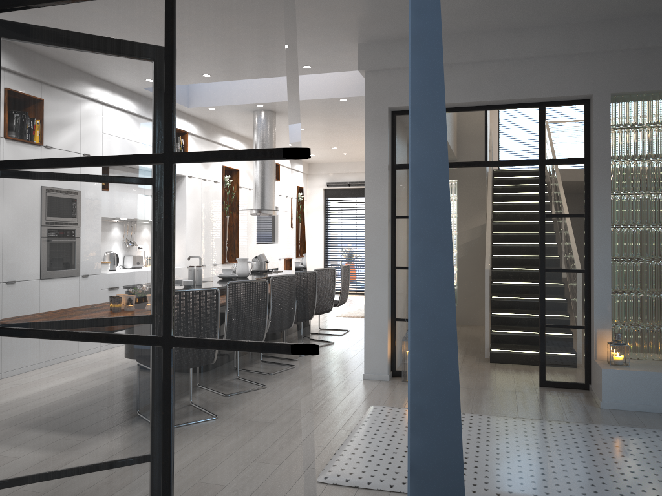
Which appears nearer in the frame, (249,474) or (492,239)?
(249,474)

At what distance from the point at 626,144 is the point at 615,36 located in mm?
961

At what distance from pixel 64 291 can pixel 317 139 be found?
9.66 m

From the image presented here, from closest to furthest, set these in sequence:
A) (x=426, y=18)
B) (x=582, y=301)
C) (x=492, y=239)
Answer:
1. (x=426, y=18)
2. (x=582, y=301)
3. (x=492, y=239)

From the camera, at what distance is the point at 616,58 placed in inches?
201

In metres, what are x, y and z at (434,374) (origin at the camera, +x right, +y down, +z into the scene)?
(0.27, 0.37, 1.51)

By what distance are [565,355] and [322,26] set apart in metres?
3.81

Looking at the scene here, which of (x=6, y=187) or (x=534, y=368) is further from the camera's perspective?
(x=534, y=368)

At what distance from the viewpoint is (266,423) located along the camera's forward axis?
59.6 inches

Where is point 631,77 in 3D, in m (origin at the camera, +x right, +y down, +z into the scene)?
(2.66, -1.37, 5.06)

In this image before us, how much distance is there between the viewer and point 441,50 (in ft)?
4.97

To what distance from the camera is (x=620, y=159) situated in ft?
17.0

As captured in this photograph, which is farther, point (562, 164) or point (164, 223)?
point (562, 164)

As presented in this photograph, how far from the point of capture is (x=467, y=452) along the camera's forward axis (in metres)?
3.68

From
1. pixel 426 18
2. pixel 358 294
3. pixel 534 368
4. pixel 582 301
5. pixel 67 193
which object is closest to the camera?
pixel 426 18

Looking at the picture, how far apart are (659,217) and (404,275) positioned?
92.5 inches

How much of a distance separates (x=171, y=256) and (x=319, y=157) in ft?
39.8

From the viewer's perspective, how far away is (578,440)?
3901 millimetres

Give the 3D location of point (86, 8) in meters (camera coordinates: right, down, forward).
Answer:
(-0.72, -0.66, 1.69)

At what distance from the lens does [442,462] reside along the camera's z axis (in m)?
1.50

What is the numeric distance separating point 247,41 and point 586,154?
4596mm

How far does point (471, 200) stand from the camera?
936cm

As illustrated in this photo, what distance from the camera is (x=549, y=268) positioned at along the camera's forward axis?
5416mm
